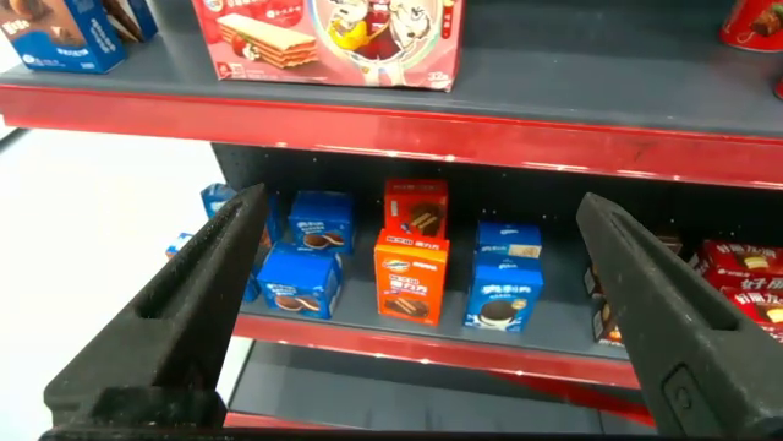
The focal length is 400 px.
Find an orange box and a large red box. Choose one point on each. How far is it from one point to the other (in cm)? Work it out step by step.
Orange box: at (411, 257), depth ≈ 56.5 cm
Large red box: at (327, 42), depth ≈ 34.3 cm
Difference across the image ≈ 21.8 cm
Depth difference = 56.5 - 34.3 = 22.2 cm
Straight-line distance = √(difference across the image² + depth difference²) = √(21.8² + 22.2²) = 31.1 cm
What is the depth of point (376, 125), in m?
0.36
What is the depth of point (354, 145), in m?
0.37
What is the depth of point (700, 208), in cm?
76.4
